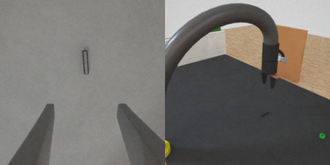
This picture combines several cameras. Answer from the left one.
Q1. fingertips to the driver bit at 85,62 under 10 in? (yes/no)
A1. Yes

